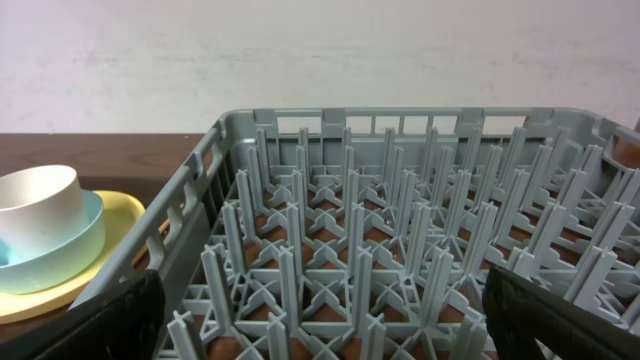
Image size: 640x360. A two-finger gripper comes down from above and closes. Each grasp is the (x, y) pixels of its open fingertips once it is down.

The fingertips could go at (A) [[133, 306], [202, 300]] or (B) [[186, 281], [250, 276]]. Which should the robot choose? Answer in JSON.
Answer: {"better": "B", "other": "finger_hits_object"}

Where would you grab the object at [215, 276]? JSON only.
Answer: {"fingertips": [[184, 292], [250, 273]]}

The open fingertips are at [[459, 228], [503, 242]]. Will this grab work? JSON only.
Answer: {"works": true}

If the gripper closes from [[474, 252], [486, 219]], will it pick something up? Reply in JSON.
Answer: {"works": true}

